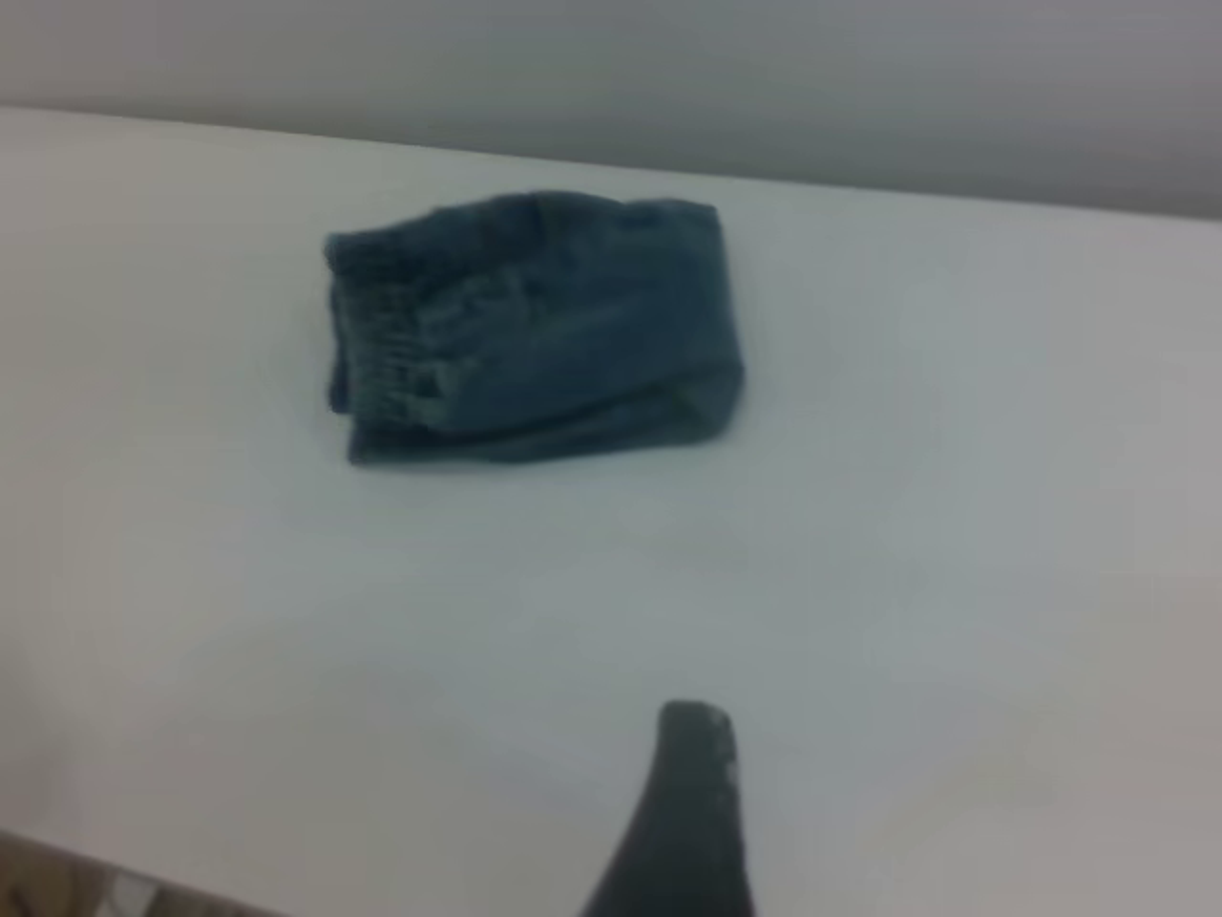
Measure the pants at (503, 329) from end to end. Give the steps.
Actual size: about 25.9 cm
Endpoints: (335, 349), (731, 304)
Size in the image = sqrt((731 - 335)^2 + (349 - 304)^2) = 399 px
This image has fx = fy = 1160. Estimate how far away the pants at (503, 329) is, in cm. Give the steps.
Distance = focal length * actual size / size in the image = 1160 * 25.9 / 399 = 75.3 cm
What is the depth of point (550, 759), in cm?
59.4
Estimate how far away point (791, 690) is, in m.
0.597
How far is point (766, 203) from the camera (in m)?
0.830
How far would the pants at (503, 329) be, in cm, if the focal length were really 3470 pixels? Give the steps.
Distance = focal length * actual size / size in the image = 3470 * 25.9 / 399 = 225.2 cm
